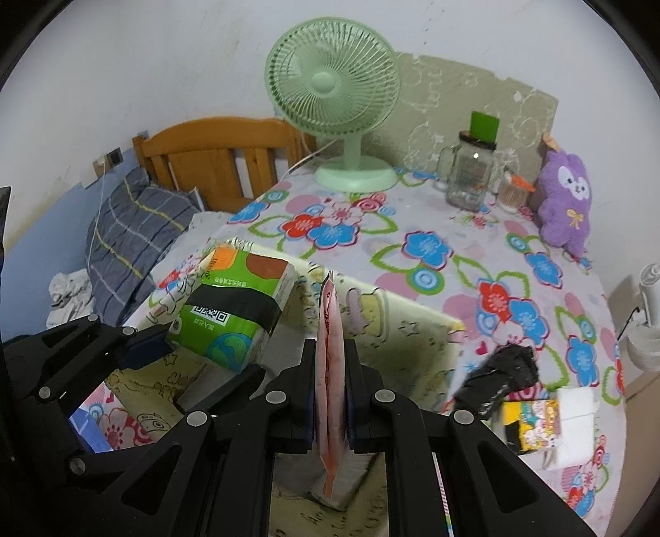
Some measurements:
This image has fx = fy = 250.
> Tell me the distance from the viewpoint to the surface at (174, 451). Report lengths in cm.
~5.1 centimeters
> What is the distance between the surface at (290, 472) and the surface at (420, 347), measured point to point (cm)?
~13.8 centimeters
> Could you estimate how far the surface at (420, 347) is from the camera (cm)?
~17.0 centimeters
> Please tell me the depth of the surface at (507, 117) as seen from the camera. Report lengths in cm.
~34.7 centimeters
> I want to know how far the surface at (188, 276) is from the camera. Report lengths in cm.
~17.9 centimeters
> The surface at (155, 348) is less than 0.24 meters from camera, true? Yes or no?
Yes
